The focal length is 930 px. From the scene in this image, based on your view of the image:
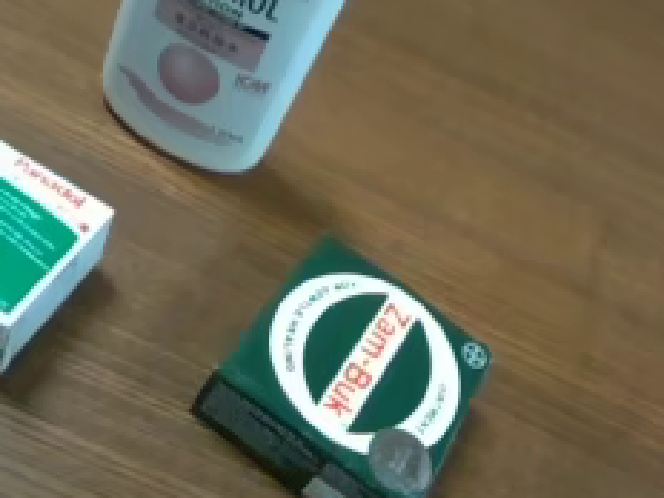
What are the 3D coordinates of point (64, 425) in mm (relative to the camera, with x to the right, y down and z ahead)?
(-70, 46, 237)

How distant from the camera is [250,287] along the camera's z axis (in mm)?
290

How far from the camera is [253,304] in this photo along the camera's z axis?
287 mm

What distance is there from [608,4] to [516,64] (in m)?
0.107

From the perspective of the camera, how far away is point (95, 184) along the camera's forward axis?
0.291 meters

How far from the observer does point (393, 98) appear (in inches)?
15.03

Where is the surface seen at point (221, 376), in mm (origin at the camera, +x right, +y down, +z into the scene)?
(-29, 33, 239)

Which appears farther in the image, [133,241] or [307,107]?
[307,107]

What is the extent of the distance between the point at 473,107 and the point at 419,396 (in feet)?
0.590

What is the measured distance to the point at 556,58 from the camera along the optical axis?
45.3 cm

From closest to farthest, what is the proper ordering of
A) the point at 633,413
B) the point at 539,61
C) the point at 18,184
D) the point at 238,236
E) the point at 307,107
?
the point at 18,184
the point at 238,236
the point at 633,413
the point at 307,107
the point at 539,61

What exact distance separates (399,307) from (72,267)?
93mm

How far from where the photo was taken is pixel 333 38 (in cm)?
39.2

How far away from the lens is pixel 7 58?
31.0 cm

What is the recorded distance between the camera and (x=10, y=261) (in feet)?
0.743

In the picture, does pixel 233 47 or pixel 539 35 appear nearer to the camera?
pixel 233 47

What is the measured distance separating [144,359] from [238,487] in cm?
4.4

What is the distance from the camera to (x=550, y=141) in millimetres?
407

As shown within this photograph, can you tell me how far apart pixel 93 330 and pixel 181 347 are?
0.026 meters

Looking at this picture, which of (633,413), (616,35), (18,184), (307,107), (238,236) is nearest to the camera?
(18,184)

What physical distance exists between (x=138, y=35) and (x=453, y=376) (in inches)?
5.52

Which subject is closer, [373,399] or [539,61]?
[373,399]

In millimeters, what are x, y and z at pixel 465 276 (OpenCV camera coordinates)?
(46, 9, 333)
